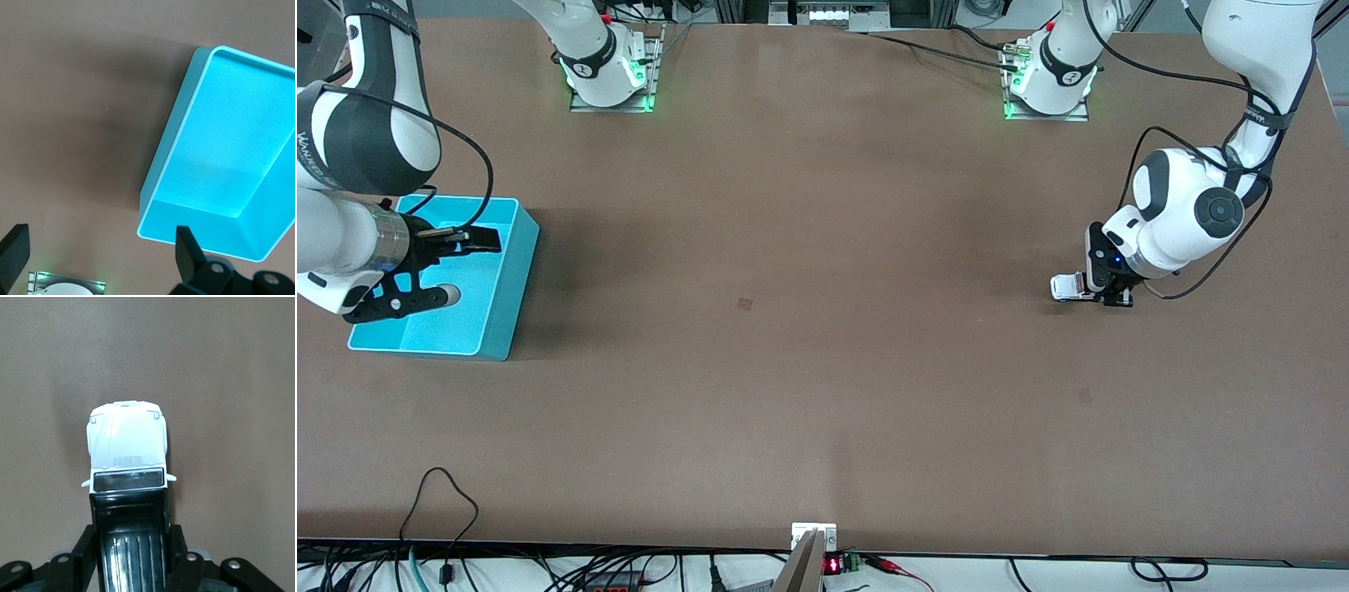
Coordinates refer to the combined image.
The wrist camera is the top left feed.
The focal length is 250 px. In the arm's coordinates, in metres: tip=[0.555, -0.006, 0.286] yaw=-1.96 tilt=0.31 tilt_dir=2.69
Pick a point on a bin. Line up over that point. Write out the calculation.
Bin: pixel (235, 153)
Going straight down, the gripper lands at: (116, 106)
Error right in the picture ≈ 0.220 m
Error up in the picture ≈ -0.090 m
Picture right, in the arm's axes = (cos(yaw), sin(yaw)) = (cos(-1.96), sin(-1.96)) = (-0.379, -0.925)
Picture up, in the arm's axes = (-sin(yaw), cos(yaw)) = (0.925, -0.379)
Move = error right · picture right + error up · picture up = 0.220 · (-0.379, -0.925) + (-0.090) · (0.925, -0.379) = (-0.167, -0.169) m
Target = tip + move = (0.555, -0.006) + (-0.167, -0.169) = (0.388, -0.175) m
Distance to move = √((-0.167)² + (-0.169)²) = 0.238 m
Lined up already (within 0.02 m)? 0.238 ≥ 0.02, so no
